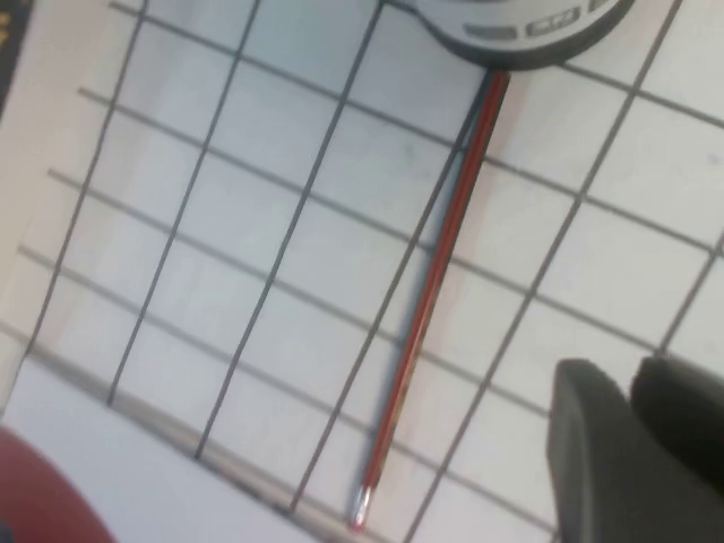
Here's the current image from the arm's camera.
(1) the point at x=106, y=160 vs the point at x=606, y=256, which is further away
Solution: the point at x=106, y=160
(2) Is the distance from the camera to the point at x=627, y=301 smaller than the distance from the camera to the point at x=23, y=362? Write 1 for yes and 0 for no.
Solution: 1
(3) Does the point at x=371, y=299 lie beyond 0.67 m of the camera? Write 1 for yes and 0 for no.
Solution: 0
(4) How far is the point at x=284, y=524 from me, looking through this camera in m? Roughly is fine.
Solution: 0.29 m
